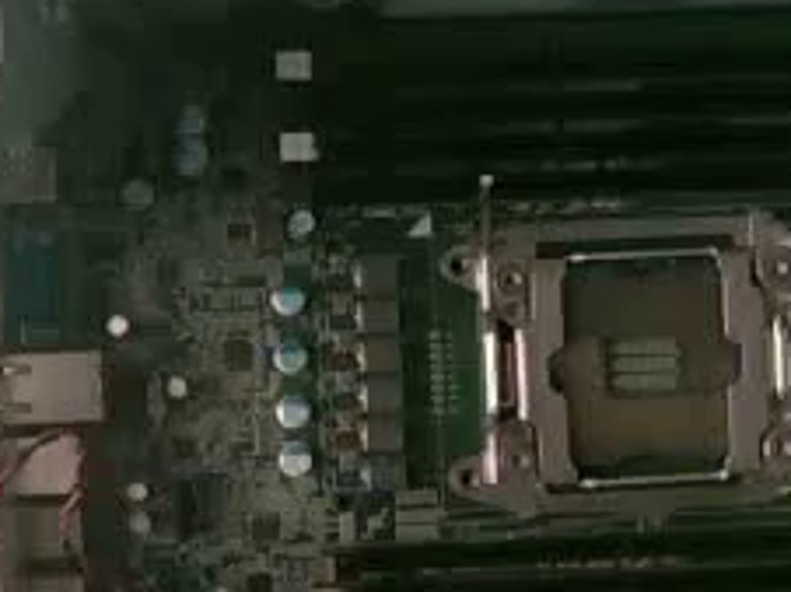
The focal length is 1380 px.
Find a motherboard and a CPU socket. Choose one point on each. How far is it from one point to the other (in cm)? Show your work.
Motherboard: pixel (586, 453), depth ≈ 35.9 cm
CPU socket: pixel (638, 338), depth ≈ 36.0 cm
Offset in the image plane ≈ 3.3 cm
Depth offset = 36.0 - 35.9 = 0.1 cm
Distance = √(offset in the image plane² + depth offset²) = √(3.3² + 0.1²) = 3.3 cm
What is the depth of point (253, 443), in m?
0.359
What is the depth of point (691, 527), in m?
0.360
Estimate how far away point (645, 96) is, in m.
0.358
